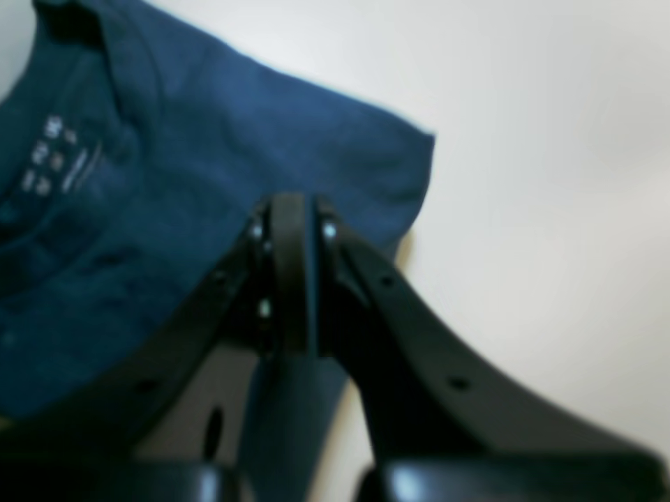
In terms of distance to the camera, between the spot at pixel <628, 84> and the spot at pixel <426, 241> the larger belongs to the spot at pixel <628, 84>.
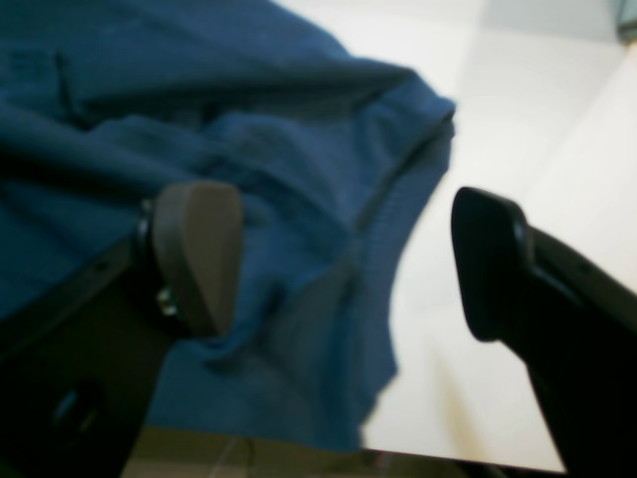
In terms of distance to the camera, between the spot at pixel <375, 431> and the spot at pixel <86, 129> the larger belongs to the spot at pixel <375, 431>.
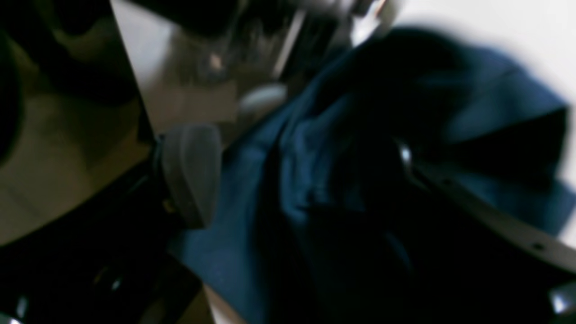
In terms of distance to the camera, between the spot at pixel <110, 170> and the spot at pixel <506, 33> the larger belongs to the spot at pixel <110, 170>.
